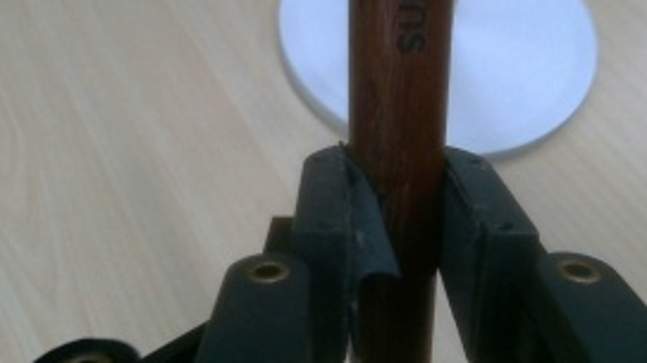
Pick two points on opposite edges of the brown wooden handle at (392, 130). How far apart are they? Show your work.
Real span ≈ 1.7 cm
Edge pixels: (349, 130), (445, 130)
Span in the image = 445 - 349 = 96 px
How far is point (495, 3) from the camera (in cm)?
35.0
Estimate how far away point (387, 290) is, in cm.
9.5
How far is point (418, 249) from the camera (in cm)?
9.4
